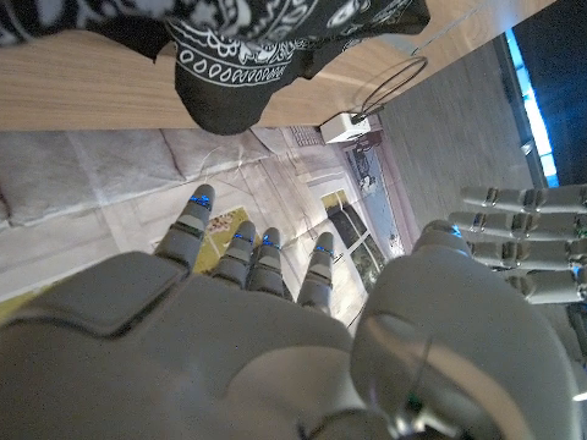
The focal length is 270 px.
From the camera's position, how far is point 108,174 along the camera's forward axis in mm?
351

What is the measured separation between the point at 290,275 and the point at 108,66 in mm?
334

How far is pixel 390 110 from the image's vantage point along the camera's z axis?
5.884 feet

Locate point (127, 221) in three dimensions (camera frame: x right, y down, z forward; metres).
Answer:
(-0.210, 0.003, 0.353)

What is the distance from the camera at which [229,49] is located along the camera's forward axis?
192 mm

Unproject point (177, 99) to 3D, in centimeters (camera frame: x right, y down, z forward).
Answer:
(-14.6, -14.1, 35.6)

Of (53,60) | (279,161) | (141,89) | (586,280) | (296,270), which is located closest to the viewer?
(586,280)

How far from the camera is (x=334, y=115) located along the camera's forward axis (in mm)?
670

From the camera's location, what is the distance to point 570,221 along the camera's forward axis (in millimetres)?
195

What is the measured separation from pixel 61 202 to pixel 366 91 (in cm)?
55.7

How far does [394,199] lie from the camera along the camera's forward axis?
89.5 centimetres

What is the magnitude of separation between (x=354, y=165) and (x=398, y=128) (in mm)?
1183

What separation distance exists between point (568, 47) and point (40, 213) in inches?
74.63

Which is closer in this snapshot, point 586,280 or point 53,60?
point 586,280

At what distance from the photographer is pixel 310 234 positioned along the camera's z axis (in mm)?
518

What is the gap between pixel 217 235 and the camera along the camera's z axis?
1.370 feet

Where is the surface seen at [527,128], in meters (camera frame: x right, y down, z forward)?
(1.214, -0.433, 1.380)

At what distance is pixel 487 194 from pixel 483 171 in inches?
65.46

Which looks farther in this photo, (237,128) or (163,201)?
(163,201)

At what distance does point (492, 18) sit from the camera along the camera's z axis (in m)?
0.475

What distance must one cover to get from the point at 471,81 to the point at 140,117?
5.700ft

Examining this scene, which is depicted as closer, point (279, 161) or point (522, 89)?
point (279, 161)

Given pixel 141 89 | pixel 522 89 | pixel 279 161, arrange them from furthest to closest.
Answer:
pixel 522 89, pixel 279 161, pixel 141 89
